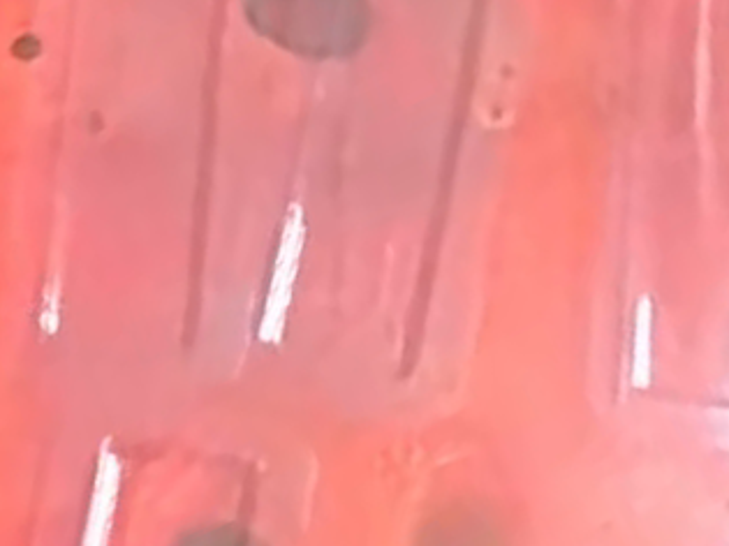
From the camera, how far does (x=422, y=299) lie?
316mm

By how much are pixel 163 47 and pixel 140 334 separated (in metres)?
0.063

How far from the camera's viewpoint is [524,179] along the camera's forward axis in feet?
1.076

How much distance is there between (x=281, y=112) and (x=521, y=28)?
0.053 m

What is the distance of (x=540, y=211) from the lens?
1.069 feet

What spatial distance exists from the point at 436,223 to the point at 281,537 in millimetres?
68

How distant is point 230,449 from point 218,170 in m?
0.058

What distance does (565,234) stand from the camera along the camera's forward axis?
325mm

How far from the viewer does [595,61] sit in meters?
0.339

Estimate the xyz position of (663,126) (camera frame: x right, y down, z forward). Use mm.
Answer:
(60, -30, 335)

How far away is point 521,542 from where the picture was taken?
303 millimetres

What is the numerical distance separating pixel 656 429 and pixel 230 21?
11.8cm

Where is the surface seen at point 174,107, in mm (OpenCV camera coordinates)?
(-39, -34, 333)

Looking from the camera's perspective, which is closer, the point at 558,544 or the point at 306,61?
the point at 558,544

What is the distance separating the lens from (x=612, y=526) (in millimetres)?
305

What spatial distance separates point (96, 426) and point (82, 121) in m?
0.065

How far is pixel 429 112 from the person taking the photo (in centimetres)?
33.1

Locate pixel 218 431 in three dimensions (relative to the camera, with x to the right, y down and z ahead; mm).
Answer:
(-27, 29, 306)

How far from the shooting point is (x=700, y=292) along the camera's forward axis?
0.322m
